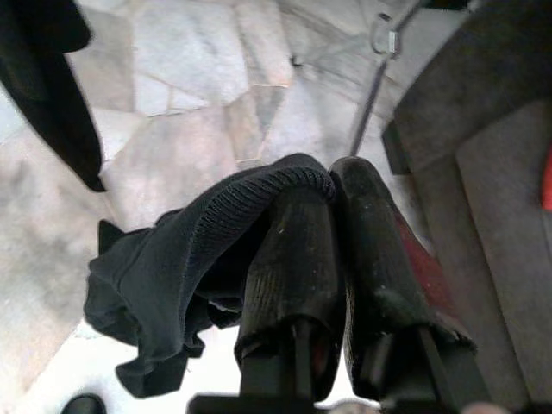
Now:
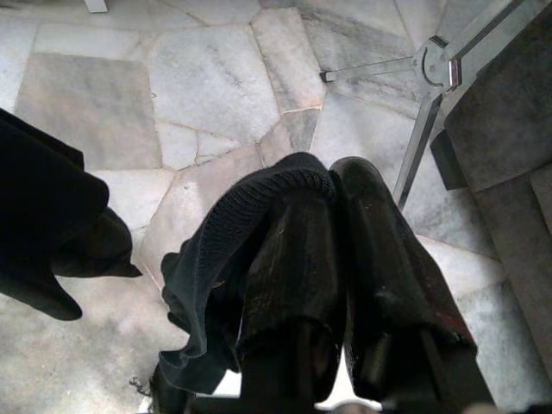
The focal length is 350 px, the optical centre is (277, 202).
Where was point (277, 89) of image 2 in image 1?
[250, 64]
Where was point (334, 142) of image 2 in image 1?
[296, 117]
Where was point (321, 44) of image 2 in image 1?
[294, 35]
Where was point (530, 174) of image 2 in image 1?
[455, 151]
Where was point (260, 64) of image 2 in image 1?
[237, 41]
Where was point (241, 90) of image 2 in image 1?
[216, 60]
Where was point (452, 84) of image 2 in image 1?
[393, 52]
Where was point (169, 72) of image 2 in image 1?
[152, 31]
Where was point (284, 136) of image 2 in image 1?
[251, 105]
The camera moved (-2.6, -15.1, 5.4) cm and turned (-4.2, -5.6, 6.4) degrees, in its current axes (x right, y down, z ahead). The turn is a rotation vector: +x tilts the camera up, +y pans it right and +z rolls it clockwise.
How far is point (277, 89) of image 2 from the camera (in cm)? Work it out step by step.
Match in image 1: (250, 64)
Lens distortion: small
With the camera's turn undone = (250, 64) rotated by (4.2, 5.6, -6.4) degrees = (267, 36)
Parallax in y = 36 − 89 = -53 px
Pixels from centre = 36 − 202 = -166 px
Depth = (focal length × move down − pixels from centre × move ahead) ÷ parallax = (350 × (-15.1) − (-166) × 5.4) ÷ (-53) = (-5285 − (-896.4)) ÷ (-53) = -4388.6 ÷ (-53) = 82.8 cm
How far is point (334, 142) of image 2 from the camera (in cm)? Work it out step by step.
Match in image 1: (296, 117)
Lens distortion: small
With the camera's turn undone = (296, 117) rotated by (4.2, 5.6, -6.4) degrees = (320, 85)
Parallax in y = 85 − 142 = -57 px
Pixels from centre = 85 − 202 = -117 px
Depth = (focal length × move down − pixels from centre × move ahead) ÷ parallax = (350 × (-15.1) − (-117) × 5.4) ÷ (-57) = (-5285 − (-631.8)) ÷ (-57) = -4653.2 ÷ (-57) = 81.6 cm
